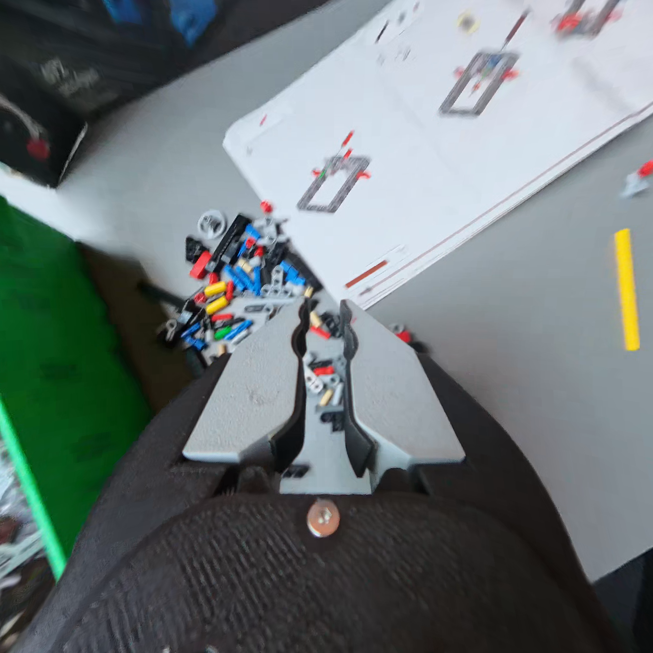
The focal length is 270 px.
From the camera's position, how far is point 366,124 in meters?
0.227

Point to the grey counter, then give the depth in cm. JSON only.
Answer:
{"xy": [495, 388], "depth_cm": 19.8}

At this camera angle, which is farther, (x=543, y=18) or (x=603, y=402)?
(x=543, y=18)

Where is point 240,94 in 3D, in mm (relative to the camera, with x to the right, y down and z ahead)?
(-75, -205, 241)

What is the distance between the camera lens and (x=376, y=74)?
0.747 ft

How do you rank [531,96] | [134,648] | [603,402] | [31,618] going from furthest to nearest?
1. [531,96]
2. [603,402]
3. [31,618]
4. [134,648]

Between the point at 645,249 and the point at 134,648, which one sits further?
the point at 645,249

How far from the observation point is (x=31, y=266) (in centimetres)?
17.5

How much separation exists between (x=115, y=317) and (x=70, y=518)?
0.154 meters

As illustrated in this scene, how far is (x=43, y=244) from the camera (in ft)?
0.640

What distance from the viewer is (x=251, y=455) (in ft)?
0.212

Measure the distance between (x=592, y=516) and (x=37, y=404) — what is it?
0.333 metres

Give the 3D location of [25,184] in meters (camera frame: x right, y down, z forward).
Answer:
(-0.270, -0.128, 0.246)

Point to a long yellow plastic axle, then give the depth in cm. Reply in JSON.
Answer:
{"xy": [627, 288], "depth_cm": 19.6}

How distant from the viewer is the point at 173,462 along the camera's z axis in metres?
0.062

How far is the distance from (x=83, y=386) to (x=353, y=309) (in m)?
0.167

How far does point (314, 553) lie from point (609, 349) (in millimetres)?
253

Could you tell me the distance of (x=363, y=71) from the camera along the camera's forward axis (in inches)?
9.02

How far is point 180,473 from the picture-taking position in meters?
0.060
